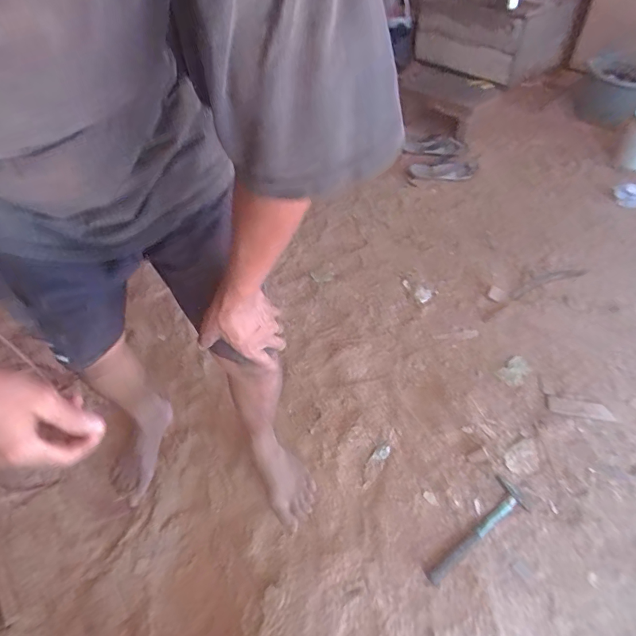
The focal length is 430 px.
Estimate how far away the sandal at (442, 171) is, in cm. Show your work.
Edge pixels: (407, 170), (476, 170)
True size: about 25.6 cm
Size in the image = 476 - 407 = 69 px
Depth = focal length * true size / size in the image = 430 * 25.6 / 69 = 159.5 cm
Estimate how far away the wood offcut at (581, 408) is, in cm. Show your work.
Edge pixels: (546, 403), (613, 414)
True size: about 15.7 cm
Size in the image = sqrt((613 - 546)^2 + (414 - 403)^2) = 68 px
Depth = focal length * true size / size in the image = 430 * 15.7 / 68 = 99.3 cm
